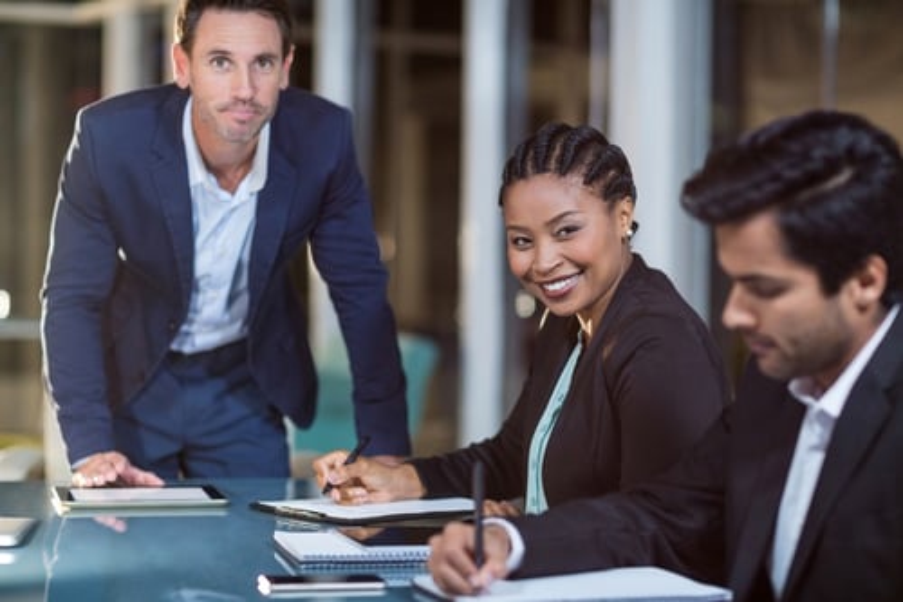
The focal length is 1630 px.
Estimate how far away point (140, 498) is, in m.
2.805
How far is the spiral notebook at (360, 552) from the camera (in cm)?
220.9
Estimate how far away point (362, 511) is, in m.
2.648
